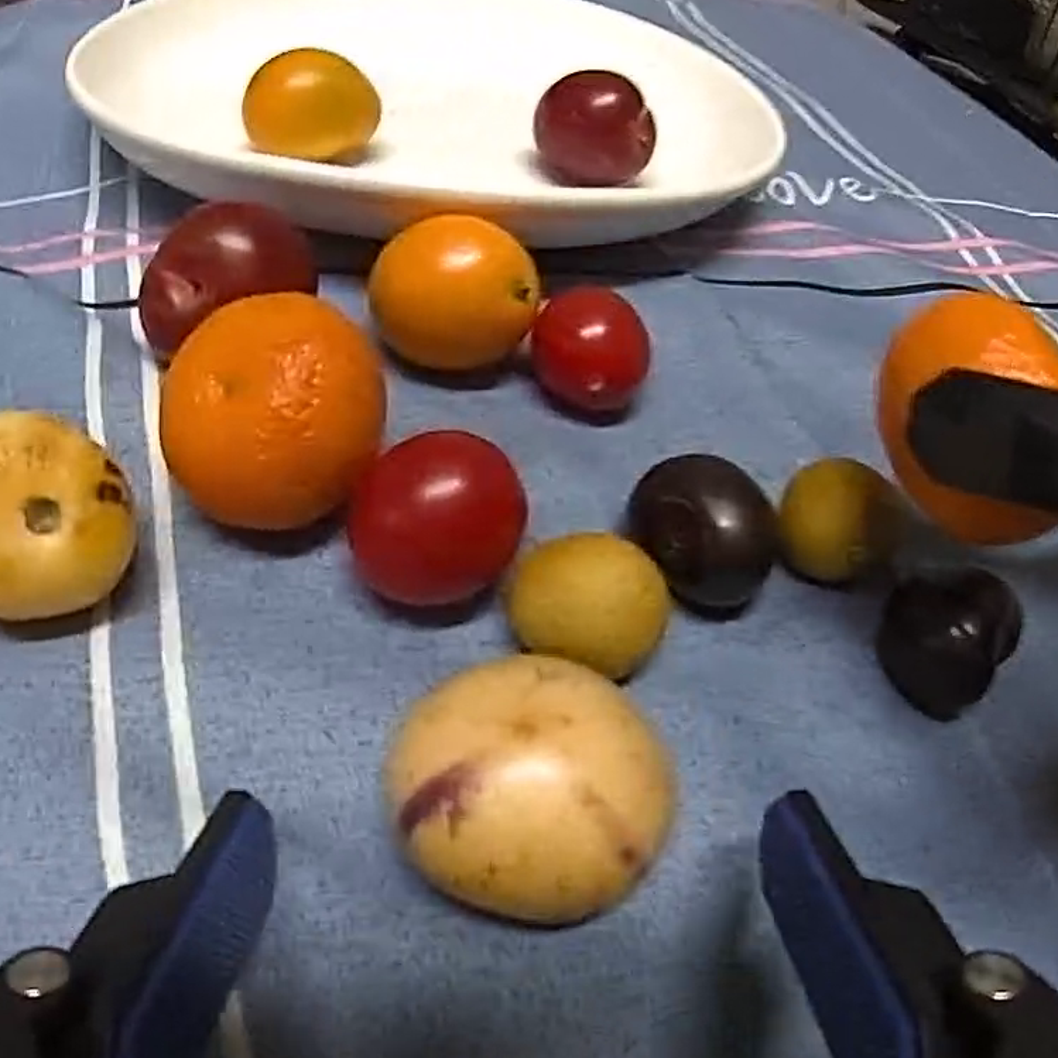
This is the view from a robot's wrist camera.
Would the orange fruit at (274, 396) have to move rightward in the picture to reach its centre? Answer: Yes
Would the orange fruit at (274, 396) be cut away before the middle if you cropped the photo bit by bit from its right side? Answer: No
